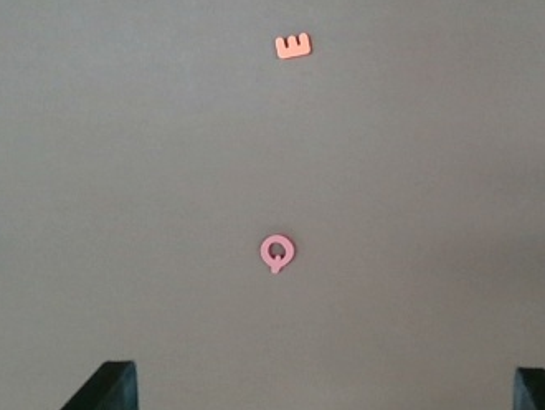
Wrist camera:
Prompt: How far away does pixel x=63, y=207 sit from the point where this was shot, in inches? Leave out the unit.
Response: 27.1

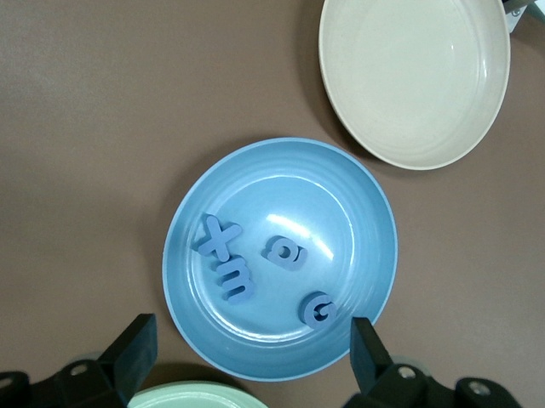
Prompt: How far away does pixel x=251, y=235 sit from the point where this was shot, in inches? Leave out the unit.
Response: 10.7

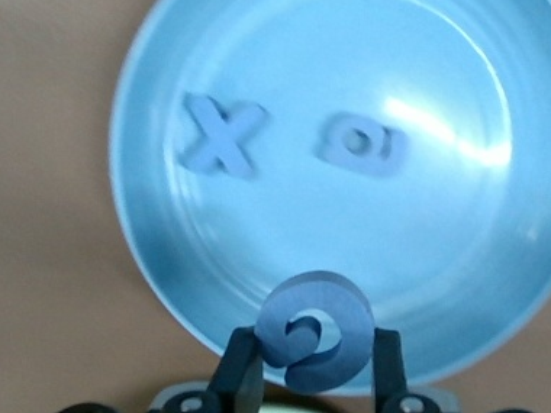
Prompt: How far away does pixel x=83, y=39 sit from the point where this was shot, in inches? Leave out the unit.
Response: 9.1

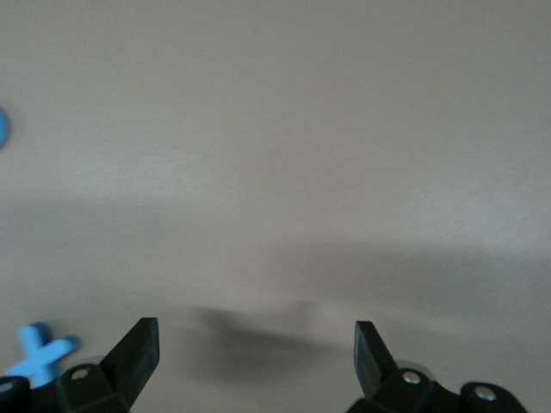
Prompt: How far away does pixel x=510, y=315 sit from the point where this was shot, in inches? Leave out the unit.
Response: 7.0

